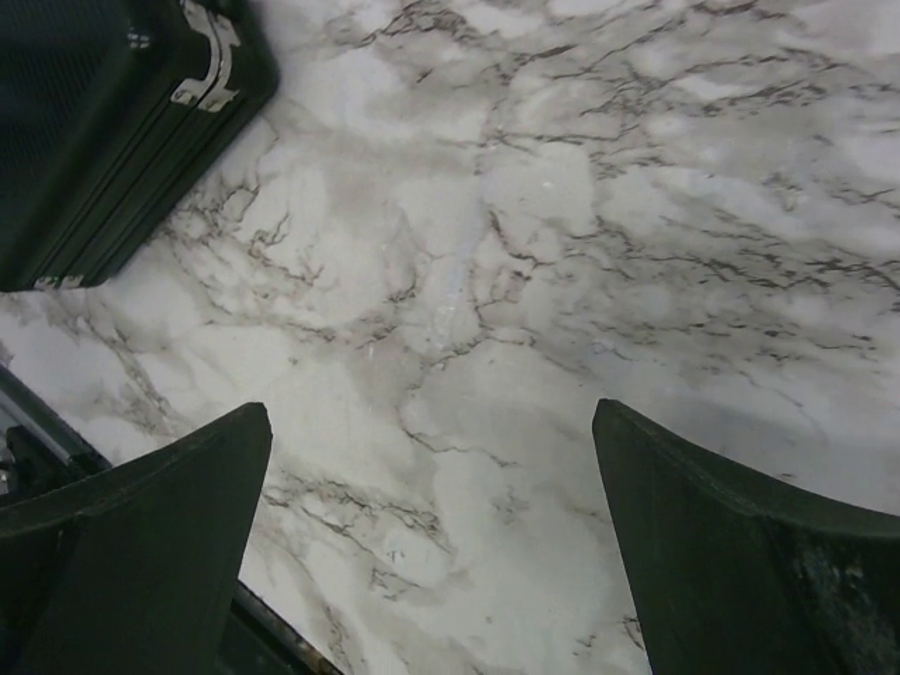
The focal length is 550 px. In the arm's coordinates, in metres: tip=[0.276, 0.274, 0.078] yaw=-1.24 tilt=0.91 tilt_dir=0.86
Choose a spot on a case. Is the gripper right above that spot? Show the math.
Case: pixel (127, 94)
Going straight down, the gripper lands at: (531, 376)
Error right in the image ~ -0.138 m
Error up in the image ~ 0.107 m
Image right, in the arm's axes = (cos(yaw), sin(yaw)) = (cos(-1.24), sin(-1.24)) = (0.325, -0.946)
Image up, in the arm's axes = (-sin(yaw), cos(yaw)) = (0.946, 0.325)
Move = error right * image right + error up * image up = -0.138 * (0.325, -0.946) + 0.107 * (0.946, 0.325) = (0.056, 0.165) m
New position = tip + move = (0.276, 0.274) + (0.056, 0.165) = (0.332, 0.439) m
Distance to move = sqrt(0.056**2 + 0.165**2) = 0.174 m
Lined up (within 0.02 m)? 0.174 >= 0.02, so no
